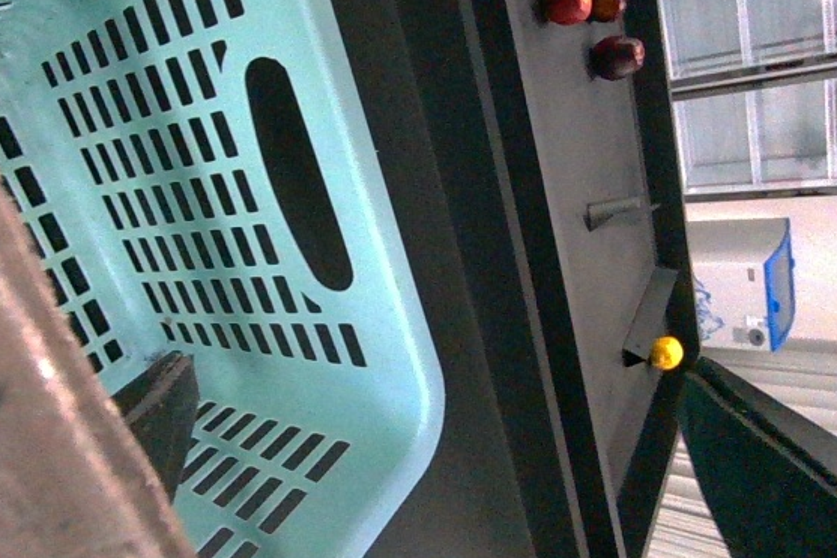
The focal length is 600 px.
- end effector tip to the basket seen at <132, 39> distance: 9.5 in.
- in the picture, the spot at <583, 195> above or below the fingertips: Above.
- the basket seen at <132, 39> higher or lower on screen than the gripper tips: Higher.
